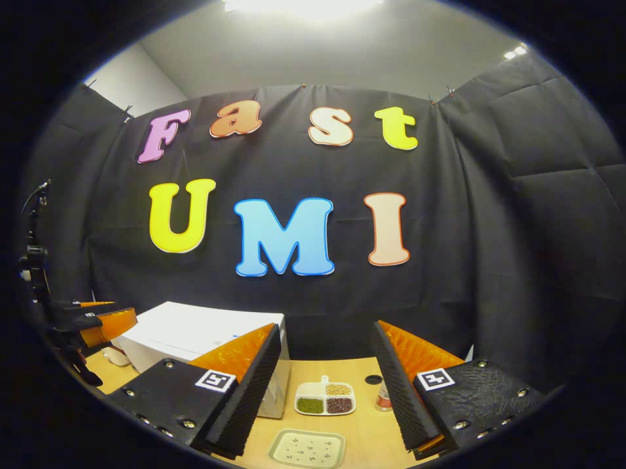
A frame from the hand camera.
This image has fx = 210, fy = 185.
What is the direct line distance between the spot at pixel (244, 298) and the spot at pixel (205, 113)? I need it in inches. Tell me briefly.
Roughly 44.8 inches in a straight line.

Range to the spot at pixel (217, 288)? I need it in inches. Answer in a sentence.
The spot at pixel (217, 288) sits about 34.1 inches away.

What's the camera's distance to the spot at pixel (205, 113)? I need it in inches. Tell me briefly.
Maybe 35.0 inches.

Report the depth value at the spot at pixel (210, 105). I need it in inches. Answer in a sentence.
The spot at pixel (210, 105) sits about 35.2 inches away.

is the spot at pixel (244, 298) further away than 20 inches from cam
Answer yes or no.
Yes

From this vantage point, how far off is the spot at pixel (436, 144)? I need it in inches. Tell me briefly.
Roughly 38.3 inches from the viewpoint.

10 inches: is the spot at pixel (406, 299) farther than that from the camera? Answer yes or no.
Yes

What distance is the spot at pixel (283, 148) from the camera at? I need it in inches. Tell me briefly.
Estimated at 36.4 inches.

